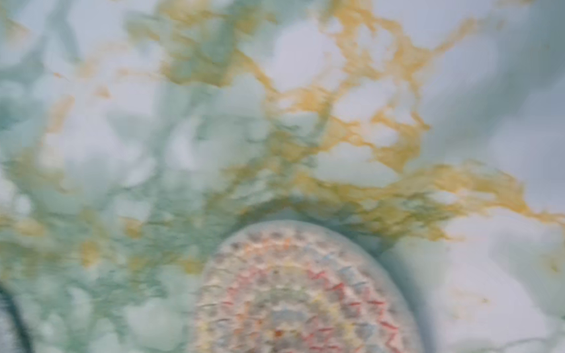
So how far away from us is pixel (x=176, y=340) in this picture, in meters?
0.211 m

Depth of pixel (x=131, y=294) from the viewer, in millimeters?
226 mm

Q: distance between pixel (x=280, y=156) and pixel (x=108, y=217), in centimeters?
10.3 cm

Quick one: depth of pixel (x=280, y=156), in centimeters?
17.6 cm

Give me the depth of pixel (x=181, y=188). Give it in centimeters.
20.5 cm

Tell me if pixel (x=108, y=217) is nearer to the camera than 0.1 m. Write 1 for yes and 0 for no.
0

